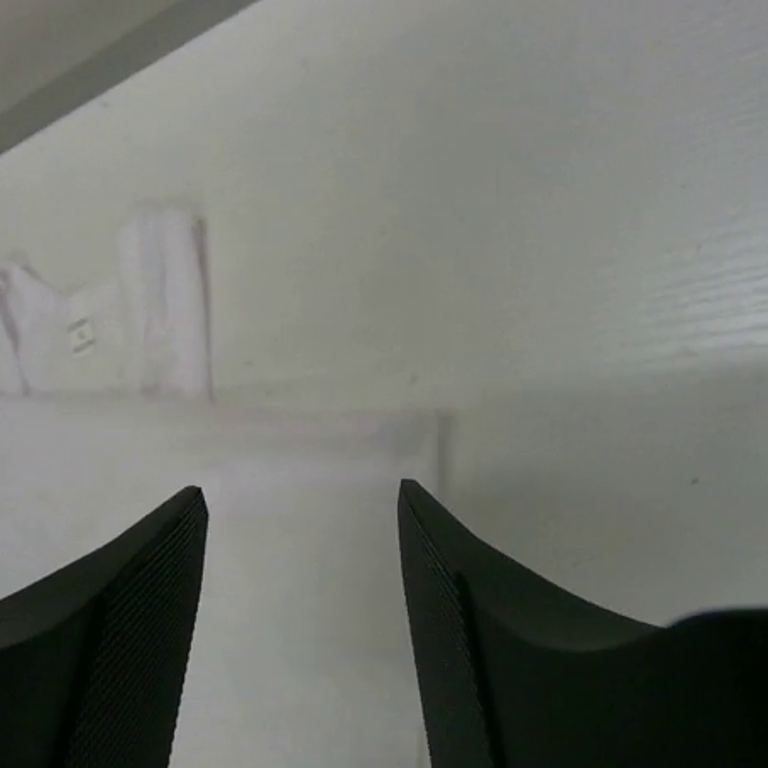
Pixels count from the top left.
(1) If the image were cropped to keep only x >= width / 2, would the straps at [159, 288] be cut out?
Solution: Yes.
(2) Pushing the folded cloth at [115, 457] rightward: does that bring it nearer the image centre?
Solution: Yes.
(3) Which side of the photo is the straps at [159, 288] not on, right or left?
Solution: Right.
